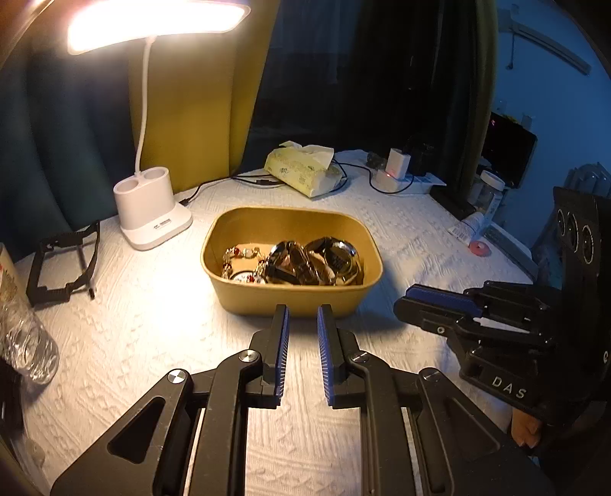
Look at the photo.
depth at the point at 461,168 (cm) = 80
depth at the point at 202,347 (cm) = 18
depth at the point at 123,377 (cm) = 14
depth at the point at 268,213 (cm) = 26
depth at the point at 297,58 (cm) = 44
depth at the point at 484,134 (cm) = 66
